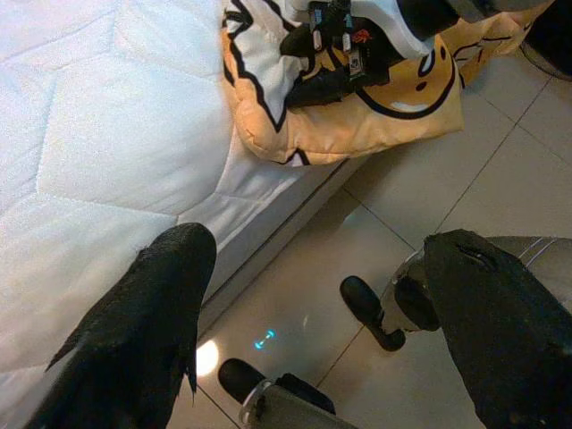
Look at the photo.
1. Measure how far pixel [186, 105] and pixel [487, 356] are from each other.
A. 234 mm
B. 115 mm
A
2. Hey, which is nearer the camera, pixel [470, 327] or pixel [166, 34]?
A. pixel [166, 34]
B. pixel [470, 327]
B
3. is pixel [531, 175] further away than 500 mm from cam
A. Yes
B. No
A
